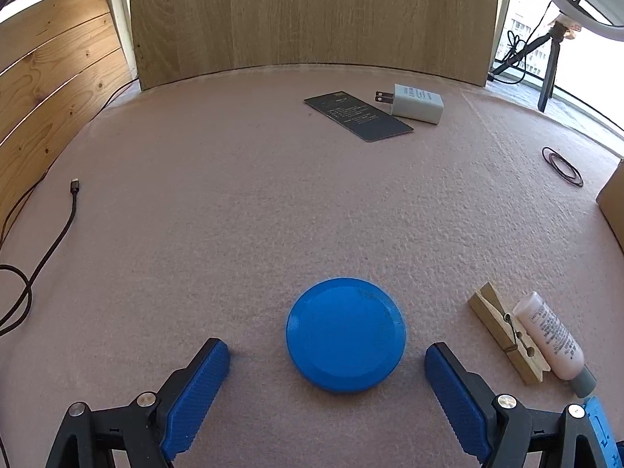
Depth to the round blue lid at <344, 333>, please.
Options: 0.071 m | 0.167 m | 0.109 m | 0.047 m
0.109 m
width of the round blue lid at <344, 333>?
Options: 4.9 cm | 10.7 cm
4.9 cm
